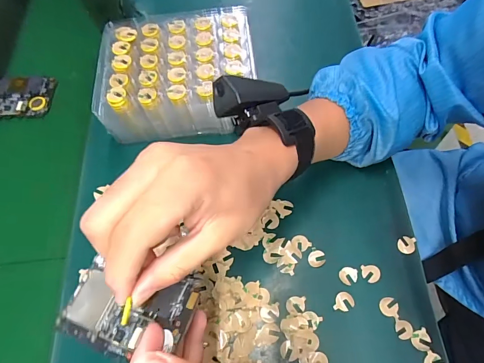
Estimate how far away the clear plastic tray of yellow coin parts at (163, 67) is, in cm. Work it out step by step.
Opposite edges: (96, 74), (256, 74)
Real size ~ 18.8 cm
Size in pixels = 256 - 96 = 160 px
Focal length ~ 340 px
Depth = focal length * real size / size in pixels = 340 * 18.8 / 160 = 40.0 cm
